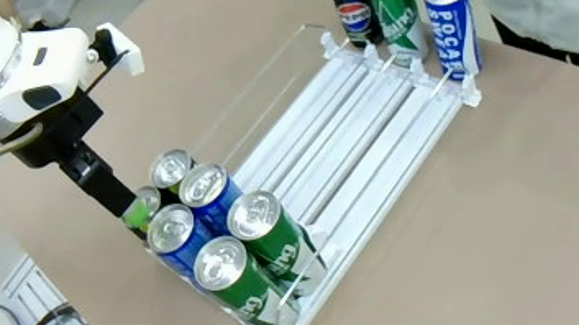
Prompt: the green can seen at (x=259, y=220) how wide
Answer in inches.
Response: 2.0 inches or so.

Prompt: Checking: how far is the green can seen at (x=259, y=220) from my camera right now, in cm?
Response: It's roughly 52.0 centimeters from the lens.

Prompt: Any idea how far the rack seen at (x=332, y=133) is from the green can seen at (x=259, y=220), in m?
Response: My estimate is 0.241 meters.

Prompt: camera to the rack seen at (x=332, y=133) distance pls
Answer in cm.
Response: It's roughly 73.9 centimeters from the lens.

